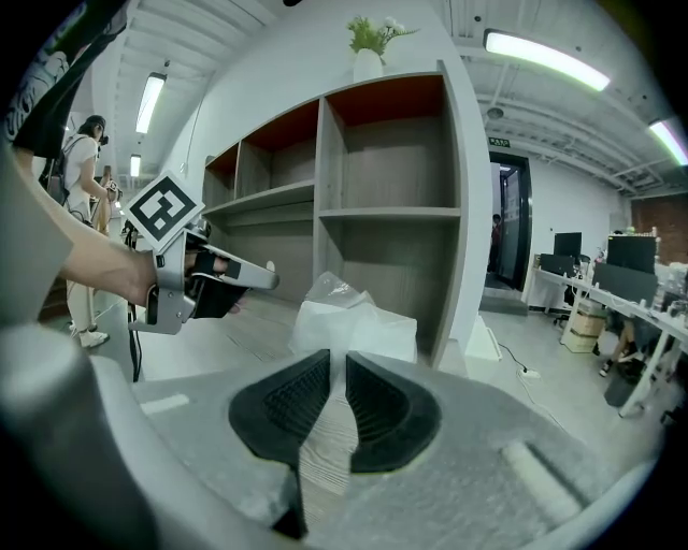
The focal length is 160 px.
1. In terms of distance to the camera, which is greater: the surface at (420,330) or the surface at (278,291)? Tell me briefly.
the surface at (278,291)
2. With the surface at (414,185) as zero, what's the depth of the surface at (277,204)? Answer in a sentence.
The gap is 144 millimeters.
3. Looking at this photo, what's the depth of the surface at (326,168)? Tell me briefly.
300 millimeters from the camera.
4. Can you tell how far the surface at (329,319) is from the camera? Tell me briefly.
Around 121 millimeters.
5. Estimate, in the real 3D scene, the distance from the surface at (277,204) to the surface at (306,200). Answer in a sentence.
The distance is about 116 millimeters.
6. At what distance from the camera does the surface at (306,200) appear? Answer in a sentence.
The camera is 425 millimeters from the surface at (306,200).
